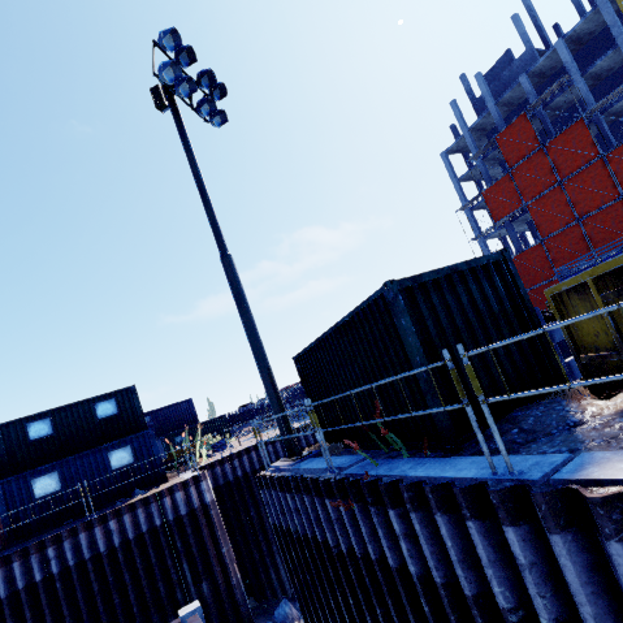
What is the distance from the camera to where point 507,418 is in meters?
5.91

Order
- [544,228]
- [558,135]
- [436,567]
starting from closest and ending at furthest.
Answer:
[436,567] < [558,135] < [544,228]

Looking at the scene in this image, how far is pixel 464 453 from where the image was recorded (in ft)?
18.1

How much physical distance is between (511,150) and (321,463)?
43.6m

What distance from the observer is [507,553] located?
404cm

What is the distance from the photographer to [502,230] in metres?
48.3

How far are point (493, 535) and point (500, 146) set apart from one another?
46922 mm

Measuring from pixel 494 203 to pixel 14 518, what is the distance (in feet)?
153

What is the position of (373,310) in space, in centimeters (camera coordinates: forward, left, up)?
(674, -104, 1)

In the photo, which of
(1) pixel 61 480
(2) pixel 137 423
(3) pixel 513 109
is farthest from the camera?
(3) pixel 513 109

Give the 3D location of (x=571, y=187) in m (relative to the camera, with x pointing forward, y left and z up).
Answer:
(37.63, -24.09, 11.35)

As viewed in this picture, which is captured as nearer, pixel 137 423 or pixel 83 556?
pixel 83 556

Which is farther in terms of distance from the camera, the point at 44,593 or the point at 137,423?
the point at 137,423

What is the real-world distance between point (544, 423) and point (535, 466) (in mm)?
1407

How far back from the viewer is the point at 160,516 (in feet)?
54.8

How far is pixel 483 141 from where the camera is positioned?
171ft

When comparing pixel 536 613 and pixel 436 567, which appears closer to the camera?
pixel 536 613

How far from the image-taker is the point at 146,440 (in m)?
19.6

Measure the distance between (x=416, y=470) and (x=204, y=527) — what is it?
48.2 feet

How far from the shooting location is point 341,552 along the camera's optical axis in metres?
7.40

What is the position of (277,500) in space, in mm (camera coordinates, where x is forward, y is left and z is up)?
(9720, 770, -4467)

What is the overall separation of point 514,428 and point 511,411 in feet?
2.42

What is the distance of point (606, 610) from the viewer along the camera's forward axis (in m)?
3.17
